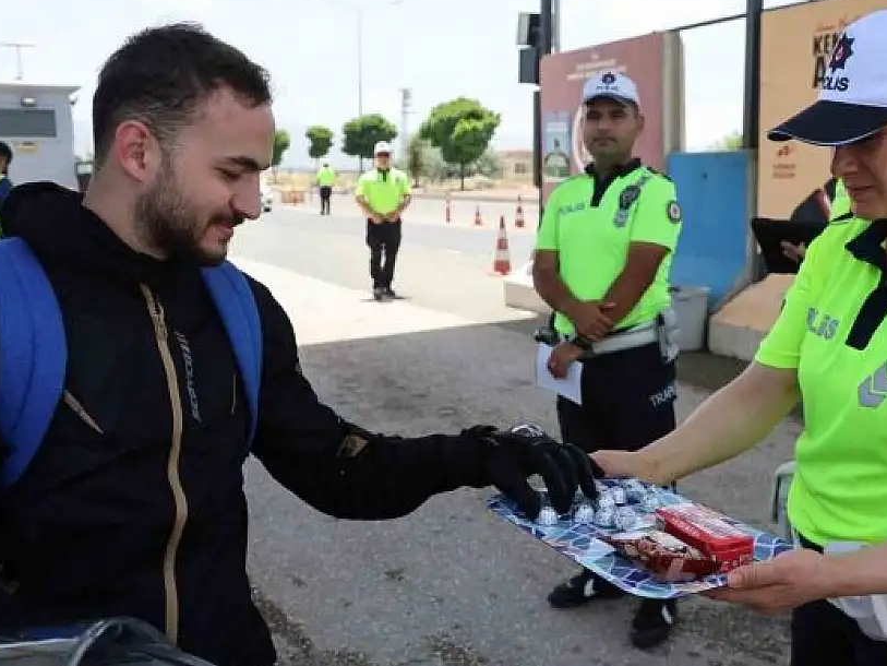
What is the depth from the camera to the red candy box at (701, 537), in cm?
161.2
